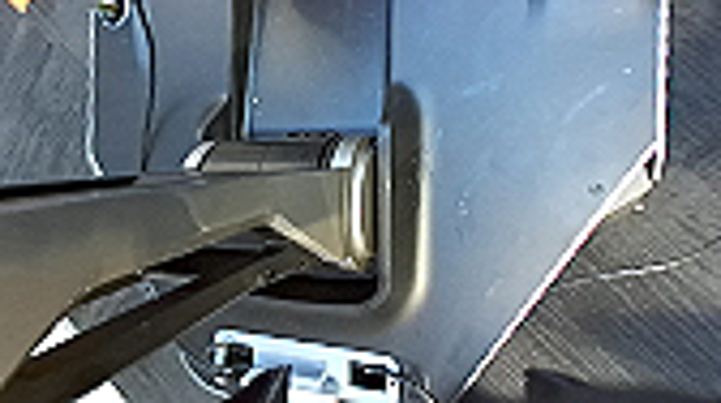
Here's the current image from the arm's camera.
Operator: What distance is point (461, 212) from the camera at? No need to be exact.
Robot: ~37 cm.
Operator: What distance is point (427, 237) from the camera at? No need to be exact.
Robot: ~37 cm.
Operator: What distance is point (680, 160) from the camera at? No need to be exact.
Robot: ~54 cm.
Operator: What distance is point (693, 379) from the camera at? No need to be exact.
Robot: ~57 cm.
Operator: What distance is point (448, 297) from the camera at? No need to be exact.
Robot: ~37 cm.
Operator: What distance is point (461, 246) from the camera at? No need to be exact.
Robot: ~37 cm.
